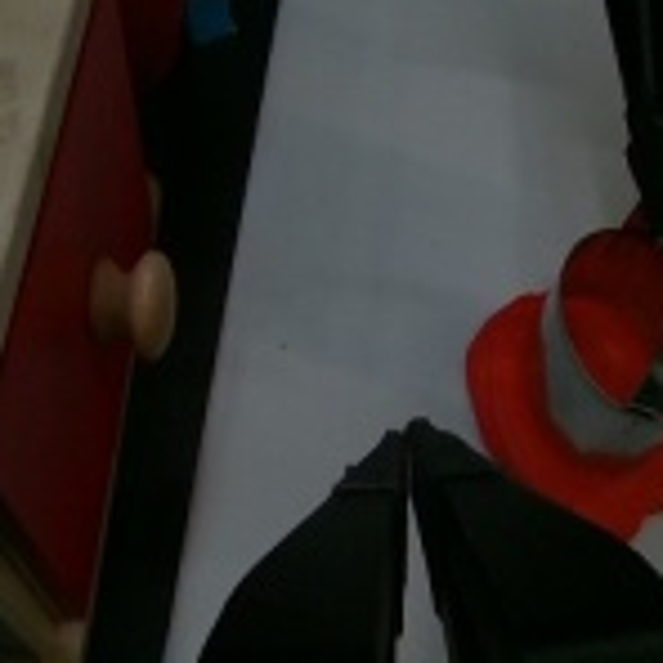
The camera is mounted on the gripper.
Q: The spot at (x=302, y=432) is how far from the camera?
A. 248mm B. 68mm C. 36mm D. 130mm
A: A
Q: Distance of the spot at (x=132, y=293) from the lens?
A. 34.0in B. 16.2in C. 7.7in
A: C
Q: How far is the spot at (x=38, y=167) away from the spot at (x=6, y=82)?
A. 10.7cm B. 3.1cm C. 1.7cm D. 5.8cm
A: C
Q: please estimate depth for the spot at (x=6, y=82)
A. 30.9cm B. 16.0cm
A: B
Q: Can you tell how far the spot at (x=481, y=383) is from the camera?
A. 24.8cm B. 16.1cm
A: A
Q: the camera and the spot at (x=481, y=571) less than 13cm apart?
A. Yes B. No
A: A
